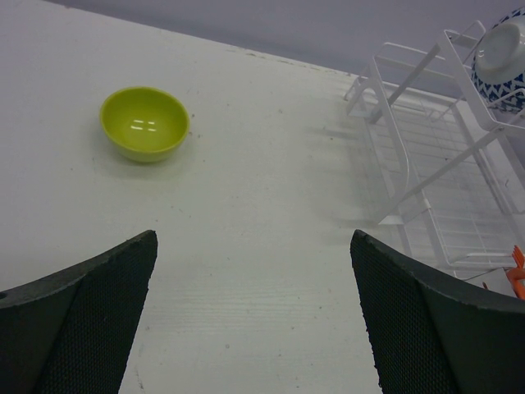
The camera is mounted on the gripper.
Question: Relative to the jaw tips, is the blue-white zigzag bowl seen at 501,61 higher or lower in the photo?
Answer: Higher.

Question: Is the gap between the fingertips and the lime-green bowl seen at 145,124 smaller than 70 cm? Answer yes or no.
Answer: Yes.

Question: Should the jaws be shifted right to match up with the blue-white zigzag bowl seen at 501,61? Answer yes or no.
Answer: Yes.

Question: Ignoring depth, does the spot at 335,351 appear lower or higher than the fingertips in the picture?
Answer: Lower.

